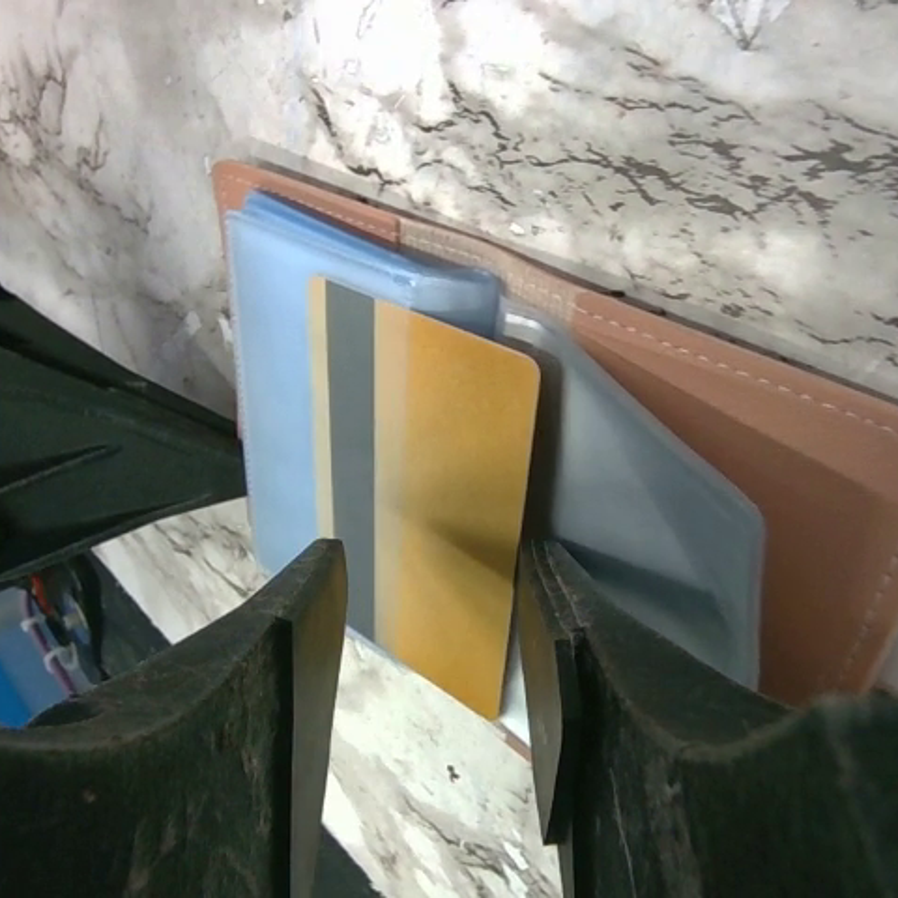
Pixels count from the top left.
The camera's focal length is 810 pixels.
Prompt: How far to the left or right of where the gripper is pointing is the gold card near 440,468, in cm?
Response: right 0.1 centimetres

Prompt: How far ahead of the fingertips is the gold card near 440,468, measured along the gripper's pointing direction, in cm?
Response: 1.6 centimetres

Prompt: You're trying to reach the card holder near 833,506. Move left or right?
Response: right

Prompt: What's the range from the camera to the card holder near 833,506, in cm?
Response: 11.2 centimetres

